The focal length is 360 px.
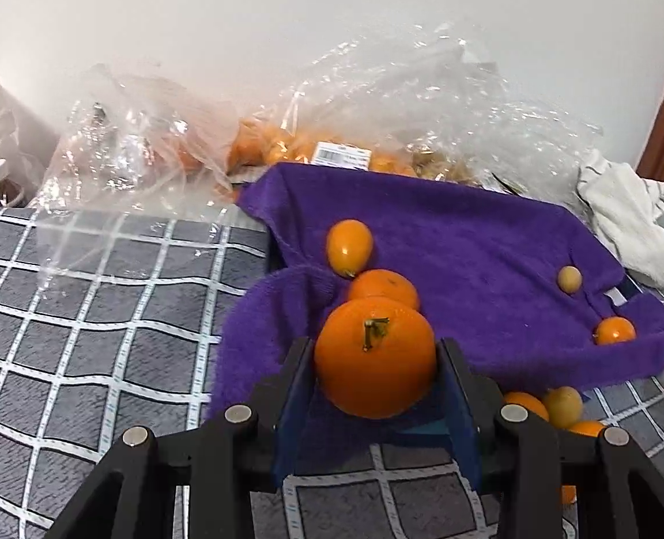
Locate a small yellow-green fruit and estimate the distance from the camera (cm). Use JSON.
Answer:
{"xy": [569, 279], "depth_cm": 26.1}

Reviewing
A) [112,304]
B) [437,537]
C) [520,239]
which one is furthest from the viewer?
[520,239]

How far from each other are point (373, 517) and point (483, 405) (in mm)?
88

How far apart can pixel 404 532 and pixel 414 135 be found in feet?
1.305

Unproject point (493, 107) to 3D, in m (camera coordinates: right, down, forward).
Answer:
(0.207, -0.213, 0.393)

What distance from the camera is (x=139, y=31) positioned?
1.055 ft

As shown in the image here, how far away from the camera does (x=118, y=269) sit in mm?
207

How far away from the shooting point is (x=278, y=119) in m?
0.356

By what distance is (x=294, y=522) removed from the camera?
11.7 cm

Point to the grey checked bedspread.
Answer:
(64, 318)

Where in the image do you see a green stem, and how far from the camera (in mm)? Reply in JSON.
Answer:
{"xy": [369, 331], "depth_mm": 104}

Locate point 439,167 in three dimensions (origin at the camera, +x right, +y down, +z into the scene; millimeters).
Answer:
(120, -116, 376)

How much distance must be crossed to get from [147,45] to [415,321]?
0.456 metres

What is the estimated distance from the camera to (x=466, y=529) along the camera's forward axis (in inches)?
4.70

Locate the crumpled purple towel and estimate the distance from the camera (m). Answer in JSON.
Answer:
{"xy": [485, 249], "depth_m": 0.300}

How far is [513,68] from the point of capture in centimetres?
39.8

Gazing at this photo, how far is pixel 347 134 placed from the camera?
37.5cm

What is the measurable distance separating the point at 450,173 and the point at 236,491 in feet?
1.233

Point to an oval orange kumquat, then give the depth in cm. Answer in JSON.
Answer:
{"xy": [349, 247], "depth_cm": 23.0}

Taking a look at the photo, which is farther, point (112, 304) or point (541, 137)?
point (541, 137)

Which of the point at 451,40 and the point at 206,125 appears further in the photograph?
the point at 451,40

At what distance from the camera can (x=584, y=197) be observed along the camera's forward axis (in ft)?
1.359
